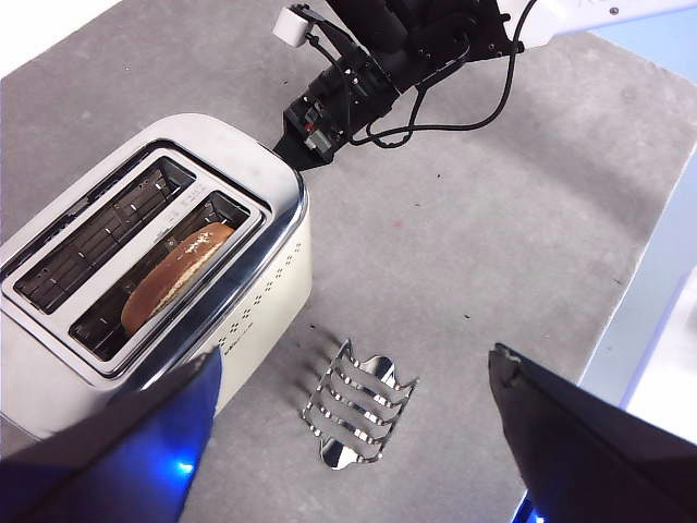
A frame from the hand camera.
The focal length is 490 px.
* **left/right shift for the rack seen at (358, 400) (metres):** right by 0.002
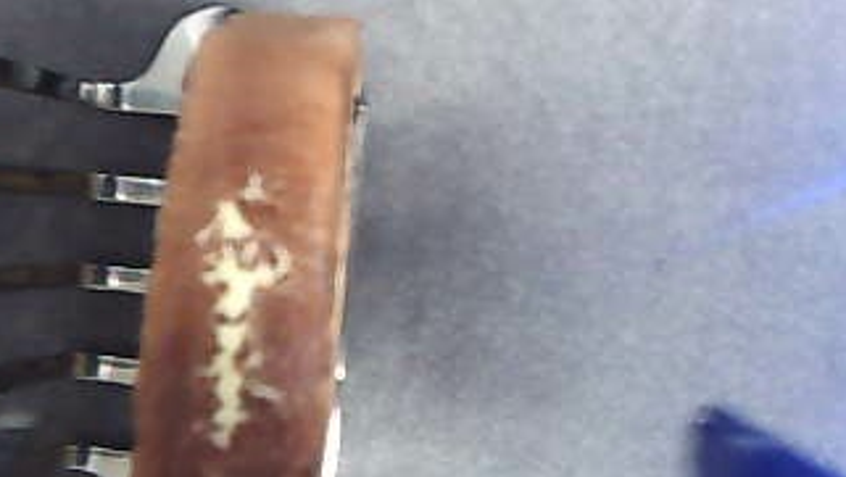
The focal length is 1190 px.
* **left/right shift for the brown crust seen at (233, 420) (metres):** left by 0.012
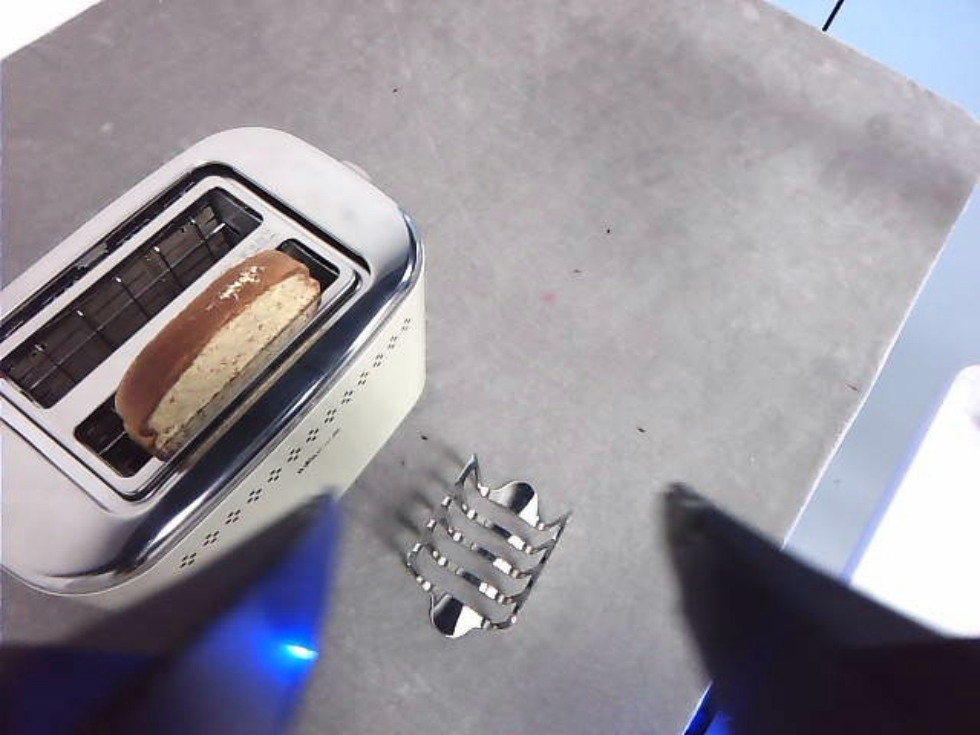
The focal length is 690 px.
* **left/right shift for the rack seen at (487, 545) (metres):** left by 0.010
